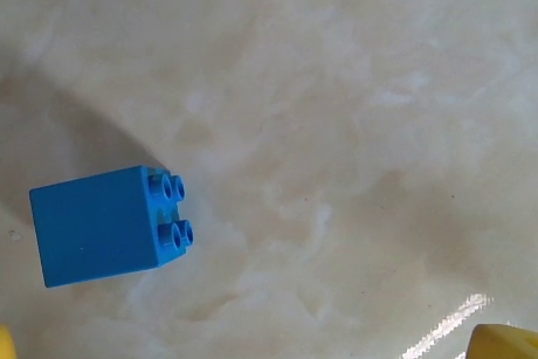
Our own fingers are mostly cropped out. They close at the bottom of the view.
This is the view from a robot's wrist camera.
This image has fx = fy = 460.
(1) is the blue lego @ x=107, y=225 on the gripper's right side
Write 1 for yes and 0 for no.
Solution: 0
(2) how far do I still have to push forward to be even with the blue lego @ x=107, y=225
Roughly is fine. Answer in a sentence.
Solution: Along the tool axis, the blue lego @ x=107, y=225 sits beyond the tool tip by 5 centimeters.
